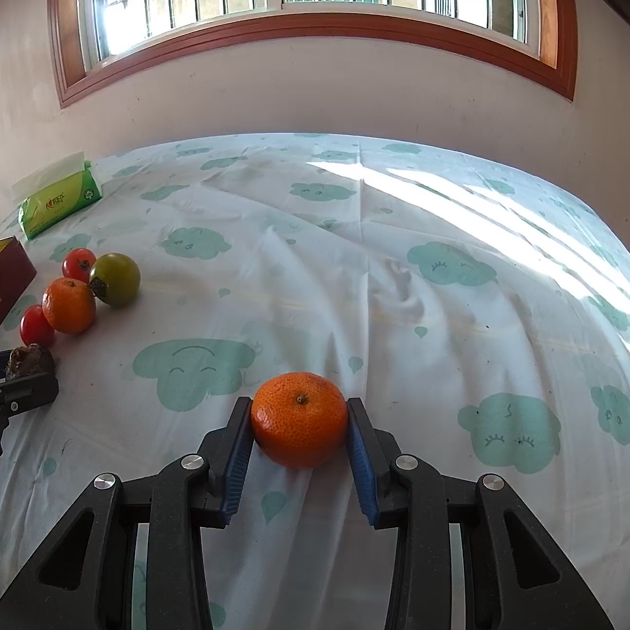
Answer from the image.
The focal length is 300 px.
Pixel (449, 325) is 0 cm above the tabletop.
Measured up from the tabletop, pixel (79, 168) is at 6 cm.
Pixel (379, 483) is 4 cm above the tabletop.
